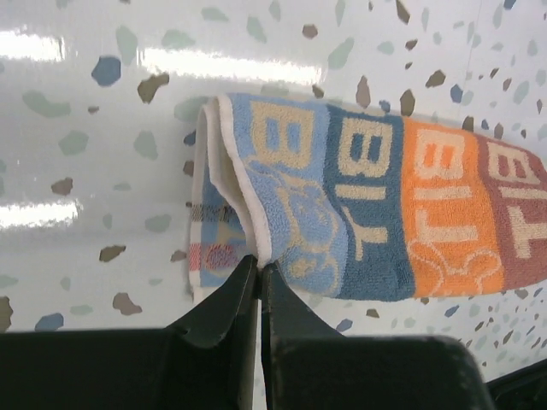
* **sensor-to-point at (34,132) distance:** 16.1 centimeters
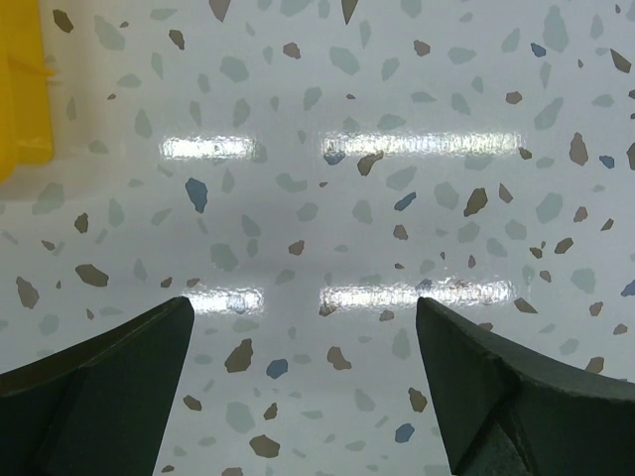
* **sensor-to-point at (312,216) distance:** 24.4 centimeters
